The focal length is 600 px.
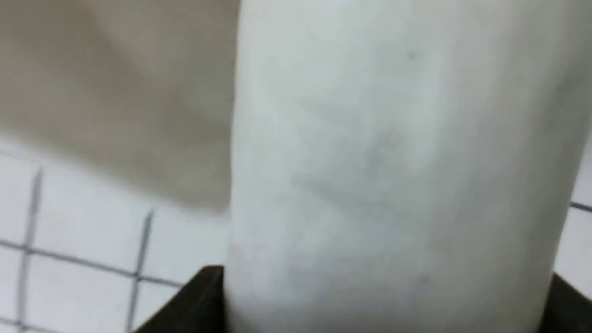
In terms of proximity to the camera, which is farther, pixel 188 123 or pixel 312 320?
pixel 188 123

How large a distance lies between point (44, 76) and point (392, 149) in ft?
0.628

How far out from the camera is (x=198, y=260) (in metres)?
0.259

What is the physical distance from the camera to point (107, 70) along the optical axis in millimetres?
230

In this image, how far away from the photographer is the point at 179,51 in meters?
0.227

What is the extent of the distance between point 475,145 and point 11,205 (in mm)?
226

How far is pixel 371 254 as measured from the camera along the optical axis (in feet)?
0.257

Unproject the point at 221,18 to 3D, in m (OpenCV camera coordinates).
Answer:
(-0.027, -0.054, 0.221)

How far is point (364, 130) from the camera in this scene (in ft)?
0.238

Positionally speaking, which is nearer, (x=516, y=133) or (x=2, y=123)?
(x=516, y=133)

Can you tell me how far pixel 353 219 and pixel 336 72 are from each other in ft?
0.063

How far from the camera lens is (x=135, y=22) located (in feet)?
0.736

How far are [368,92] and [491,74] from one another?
14 millimetres

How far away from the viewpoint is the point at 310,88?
73mm

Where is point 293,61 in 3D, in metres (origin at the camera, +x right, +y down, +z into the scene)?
(0.000, -0.013, 0.073)

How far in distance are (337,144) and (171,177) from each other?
177 millimetres

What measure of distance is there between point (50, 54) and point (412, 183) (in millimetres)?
191

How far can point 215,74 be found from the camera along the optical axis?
0.755 ft

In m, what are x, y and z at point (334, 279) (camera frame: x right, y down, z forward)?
(0.005, 0.015, 0.081)

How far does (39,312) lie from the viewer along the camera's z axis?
265 mm

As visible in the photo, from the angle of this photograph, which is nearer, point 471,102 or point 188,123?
point 471,102
